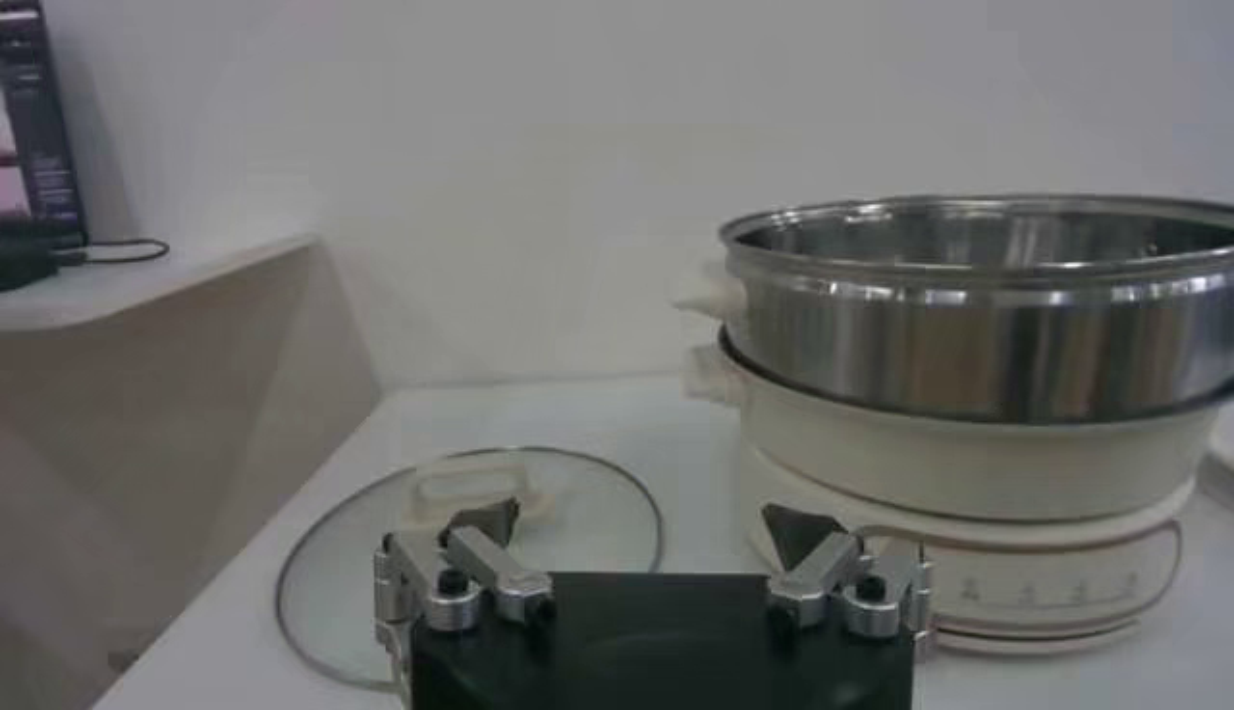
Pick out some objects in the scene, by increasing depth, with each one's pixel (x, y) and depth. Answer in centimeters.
1. stainless steel steamer pot: [1005, 307], 28.4 cm
2. white electric cooker: [1038, 539], 32.3 cm
3. glass pot lid: [579, 512], 52.4 cm

